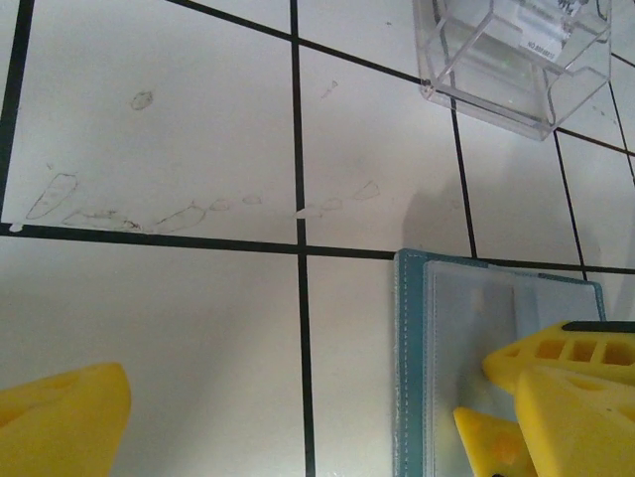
Depth to the spot at pixel (169, 381), please. In inches, please.

4.9in

The spot at pixel (336, 209) is how far from the camera in inches?

6.7in

The spot at pixel (324, 197) from the spot at pixel (627, 304), distance in inches?

9.3in

How far away does the spot at pixel (181, 304) sit from the point where this was shot in inches?

5.2in

What's the camera's distance to the spot at pixel (571, 317) in inches?

8.5in

Is the spot at pixel (627, 304) farther from the camera than the spot at pixel (244, 18), or is it the other way around?

The spot at pixel (627, 304)

